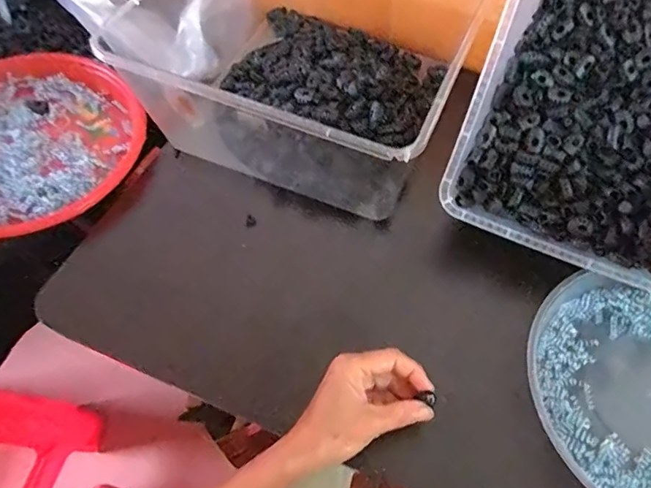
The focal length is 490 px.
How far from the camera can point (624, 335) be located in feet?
1.44

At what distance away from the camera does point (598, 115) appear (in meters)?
0.42

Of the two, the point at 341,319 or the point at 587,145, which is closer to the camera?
the point at 587,145

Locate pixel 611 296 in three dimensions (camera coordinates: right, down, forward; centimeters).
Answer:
(28.2, 5.2, 45.3)

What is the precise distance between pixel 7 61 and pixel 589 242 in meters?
0.66

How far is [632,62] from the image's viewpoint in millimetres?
426

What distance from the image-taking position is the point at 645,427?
1.300 ft

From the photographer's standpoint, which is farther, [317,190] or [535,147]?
[317,190]

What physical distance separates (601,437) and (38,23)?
0.78 metres

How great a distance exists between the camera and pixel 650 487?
0.37m

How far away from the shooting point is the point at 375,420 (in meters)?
0.36

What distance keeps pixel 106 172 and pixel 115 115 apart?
7.8 cm

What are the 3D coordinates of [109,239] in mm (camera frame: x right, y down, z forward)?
(-212, -4, 523)

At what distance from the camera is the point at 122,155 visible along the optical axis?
0.56 m

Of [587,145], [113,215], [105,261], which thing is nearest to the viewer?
[587,145]

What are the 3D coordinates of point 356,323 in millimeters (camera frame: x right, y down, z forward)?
(39, 90, 554)

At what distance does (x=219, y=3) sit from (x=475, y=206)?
14.61 inches

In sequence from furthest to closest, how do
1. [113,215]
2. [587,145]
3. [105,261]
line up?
[113,215] > [105,261] > [587,145]

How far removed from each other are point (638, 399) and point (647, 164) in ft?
0.70

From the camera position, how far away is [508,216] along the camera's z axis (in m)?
0.44

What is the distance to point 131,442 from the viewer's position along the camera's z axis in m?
1.15

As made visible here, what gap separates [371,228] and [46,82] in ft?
1.38
